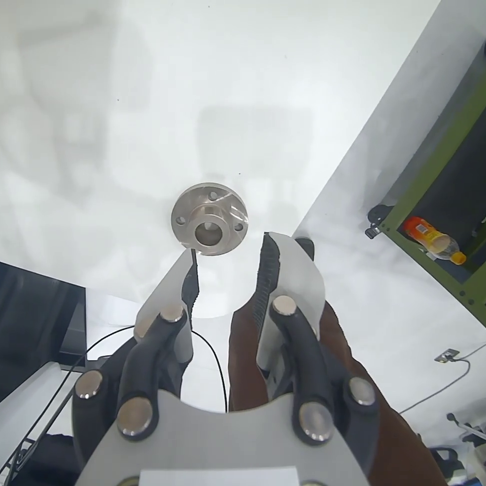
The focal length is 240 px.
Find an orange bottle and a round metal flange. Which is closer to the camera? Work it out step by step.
Orange bottle: pixel (438, 244), depth ≈ 64.8 cm
Round metal flange: pixel (210, 222), depth ≈ 16.1 cm
Compare the depths: 16.1 < 64.8
Answer: round metal flange
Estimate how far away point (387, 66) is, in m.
0.125
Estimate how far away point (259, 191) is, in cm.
17.0
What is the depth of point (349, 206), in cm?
84.3
